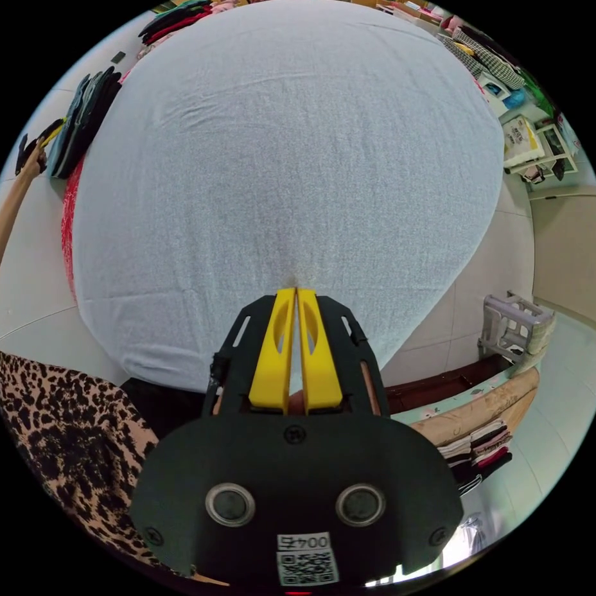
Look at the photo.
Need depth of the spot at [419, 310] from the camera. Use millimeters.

164 mm

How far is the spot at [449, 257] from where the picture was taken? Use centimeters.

14.6 cm

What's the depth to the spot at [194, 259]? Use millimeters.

175 mm

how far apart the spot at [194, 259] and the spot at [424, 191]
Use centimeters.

25.2 cm

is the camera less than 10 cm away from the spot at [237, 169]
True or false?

false

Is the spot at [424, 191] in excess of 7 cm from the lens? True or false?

true

